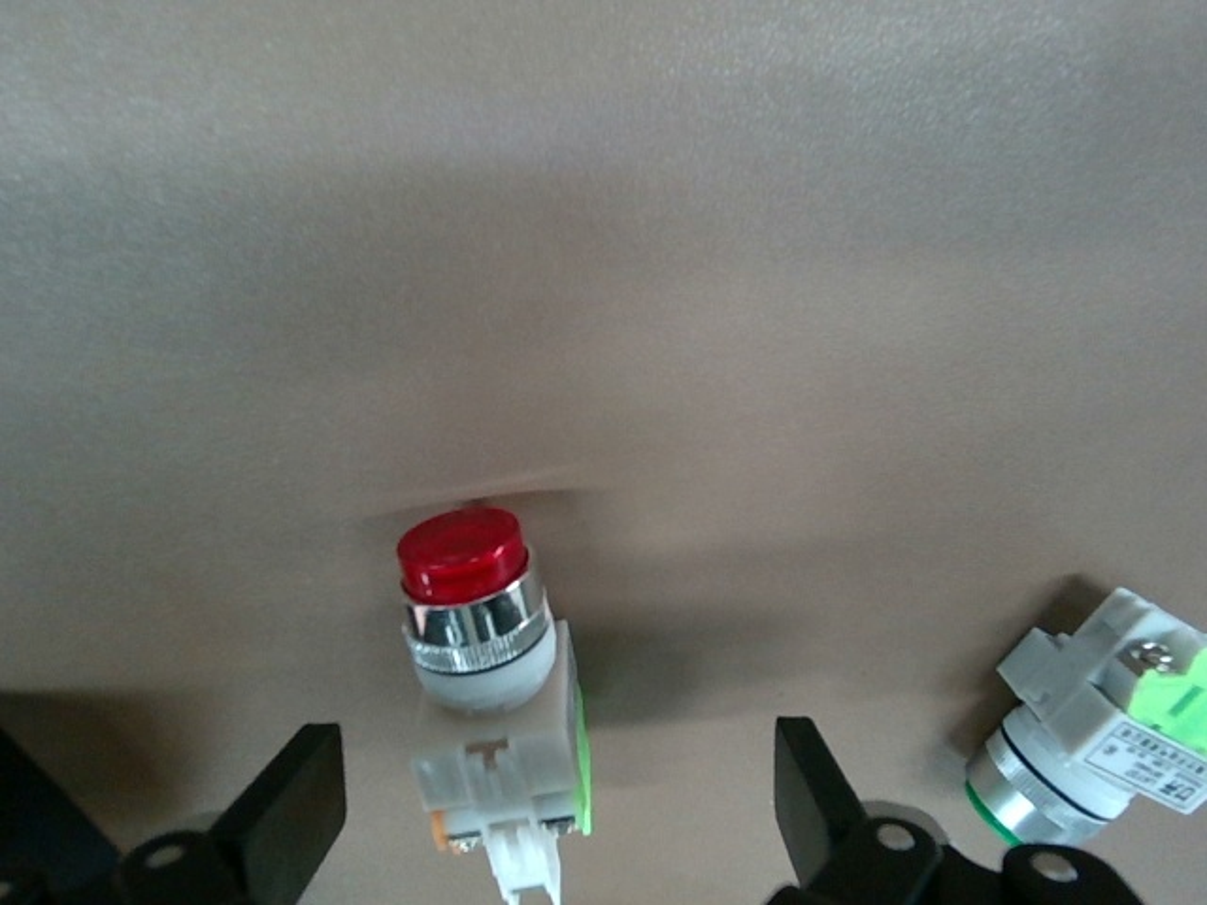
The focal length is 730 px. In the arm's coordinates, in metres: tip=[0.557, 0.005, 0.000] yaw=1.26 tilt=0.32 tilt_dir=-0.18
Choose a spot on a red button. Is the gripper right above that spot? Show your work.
Red button: pixel (479, 651)
Going straight down, the gripper lands at: (563, 736)
Offset right in the image ≈ -0.013 m
Offset up in the image ≈ 0.039 m
Image right, in the arm's axes = (cos(yaw), sin(yaw)) = (cos(1.26), sin(1.26)) = (0.306, 0.952)
Image up, in the arm's axes = (-sin(yaw), cos(yaw)) = (-0.952, 0.306)
Move = offset right × image right + offset up × image up = -0.013 × (0.306, 0.952) + 0.039 × (-0.952, 0.306) = (-0.041, 0.000) m
New position = tip + move = (0.557, 0.005) + (-0.041, 0.000) = (0.516, 0.005) m
Distance to move = √((-0.041)² + 0.000²) = 0.041 m
Lined up (within 0.02 m)? 0.041 ≥ 0.02, so no
